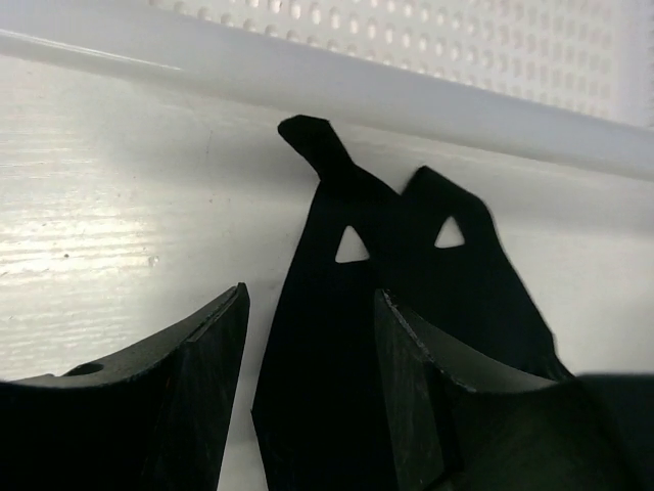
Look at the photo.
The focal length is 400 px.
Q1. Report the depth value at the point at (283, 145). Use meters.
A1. The point at (283, 145) sits about 0.184 m away.

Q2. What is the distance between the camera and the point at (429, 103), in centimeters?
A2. About 8.8 cm from the camera.

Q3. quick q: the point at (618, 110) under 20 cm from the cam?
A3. no

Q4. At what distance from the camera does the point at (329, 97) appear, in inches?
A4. The point at (329, 97) sits about 3.3 in away.

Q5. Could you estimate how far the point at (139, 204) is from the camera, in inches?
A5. The camera is 6.5 in from the point at (139, 204).

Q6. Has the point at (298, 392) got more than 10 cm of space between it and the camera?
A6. yes

